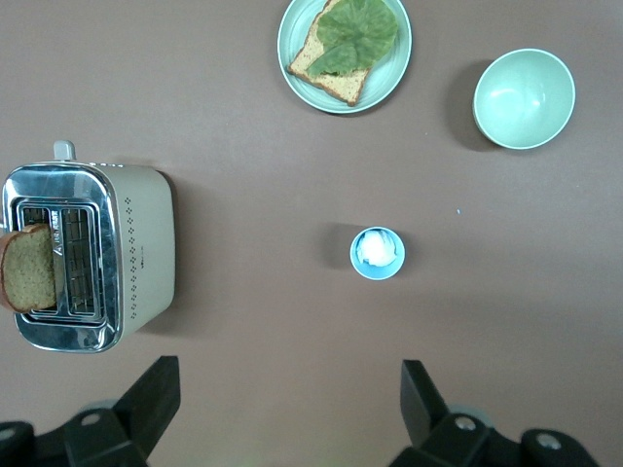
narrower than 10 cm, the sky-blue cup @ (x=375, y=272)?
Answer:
yes
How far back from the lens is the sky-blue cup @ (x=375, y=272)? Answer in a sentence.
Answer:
The camera is separated from the sky-blue cup @ (x=375, y=272) by 577 mm.
